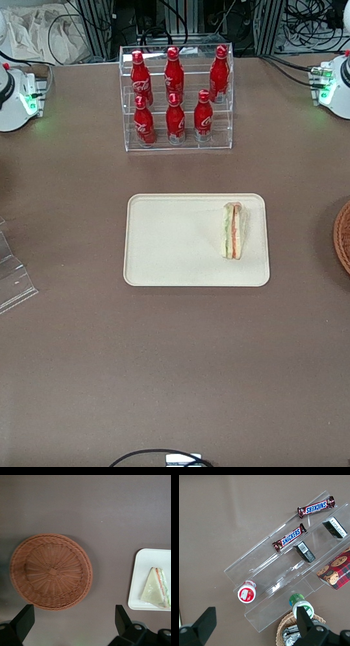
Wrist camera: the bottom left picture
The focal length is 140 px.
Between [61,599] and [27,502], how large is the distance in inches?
14.81

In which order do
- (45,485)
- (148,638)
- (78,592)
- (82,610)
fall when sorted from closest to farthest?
(148,638) → (45,485) → (78,592) → (82,610)

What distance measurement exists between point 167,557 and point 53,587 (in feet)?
1.497

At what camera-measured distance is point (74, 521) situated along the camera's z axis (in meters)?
0.488

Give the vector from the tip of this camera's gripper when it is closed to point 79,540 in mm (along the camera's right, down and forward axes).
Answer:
(-9, -127, 344)

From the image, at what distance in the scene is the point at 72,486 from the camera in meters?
0.458

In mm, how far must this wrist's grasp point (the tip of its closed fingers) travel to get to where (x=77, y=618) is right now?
486

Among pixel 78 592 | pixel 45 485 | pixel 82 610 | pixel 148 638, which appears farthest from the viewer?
pixel 82 610

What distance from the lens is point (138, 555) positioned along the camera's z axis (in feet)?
1.709

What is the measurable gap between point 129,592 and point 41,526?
1.400 feet

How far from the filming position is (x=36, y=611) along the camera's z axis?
0.593 m

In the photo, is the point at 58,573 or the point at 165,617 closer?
the point at 58,573

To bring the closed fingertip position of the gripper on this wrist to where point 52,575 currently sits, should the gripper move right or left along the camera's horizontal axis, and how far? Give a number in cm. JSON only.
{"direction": "left", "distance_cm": 11.2}

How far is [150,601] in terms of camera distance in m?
0.576

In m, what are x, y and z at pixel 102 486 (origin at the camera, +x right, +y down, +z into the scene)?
(0.056, -0.246, 0.459)

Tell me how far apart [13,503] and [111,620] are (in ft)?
1.973

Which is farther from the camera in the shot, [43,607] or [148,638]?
[43,607]

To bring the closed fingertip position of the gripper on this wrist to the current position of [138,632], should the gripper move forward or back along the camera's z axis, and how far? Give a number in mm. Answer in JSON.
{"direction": "back", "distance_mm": 66}

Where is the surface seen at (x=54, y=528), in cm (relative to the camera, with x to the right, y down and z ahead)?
(-11.1, -11.2, 49.5)

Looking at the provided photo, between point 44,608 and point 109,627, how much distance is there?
0.309 meters

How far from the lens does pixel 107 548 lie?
1.694 ft

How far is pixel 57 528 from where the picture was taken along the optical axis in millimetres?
495

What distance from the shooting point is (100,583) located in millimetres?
557

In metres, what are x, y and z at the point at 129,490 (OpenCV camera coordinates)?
(0.146, -0.234, 0.463)

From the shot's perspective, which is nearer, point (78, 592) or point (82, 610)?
point (78, 592)

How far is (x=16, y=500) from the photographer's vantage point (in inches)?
18.46

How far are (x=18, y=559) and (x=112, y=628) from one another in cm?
49.5
